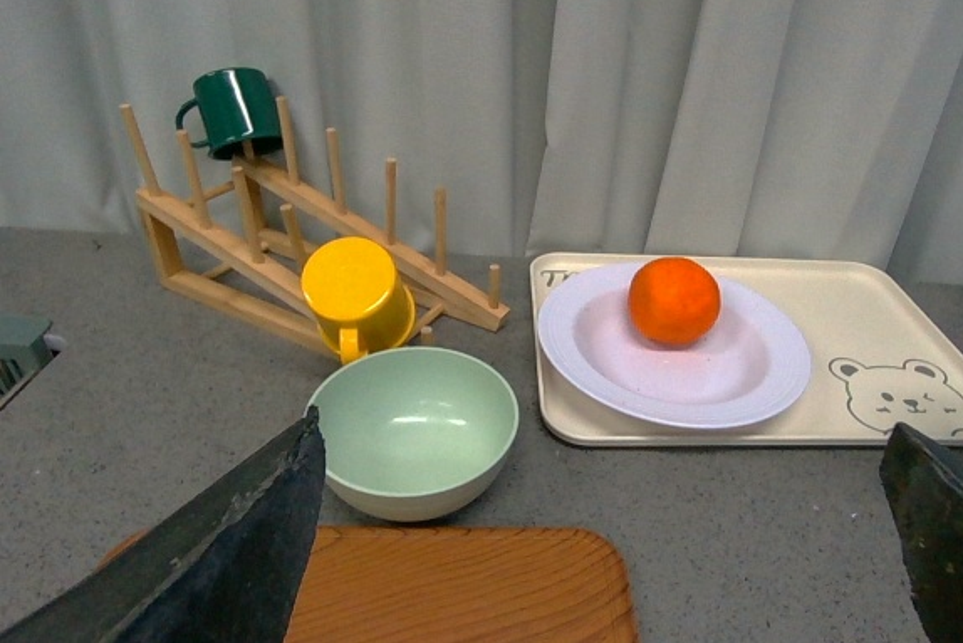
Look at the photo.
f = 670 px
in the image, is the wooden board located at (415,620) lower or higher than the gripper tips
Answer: Lower.
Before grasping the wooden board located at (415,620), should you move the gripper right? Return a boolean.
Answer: False
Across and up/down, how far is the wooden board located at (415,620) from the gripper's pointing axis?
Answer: Left by 7.6cm / down by 25.5cm.
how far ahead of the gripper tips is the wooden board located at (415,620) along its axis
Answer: 15.4cm.
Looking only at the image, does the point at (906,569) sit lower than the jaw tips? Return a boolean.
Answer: True.
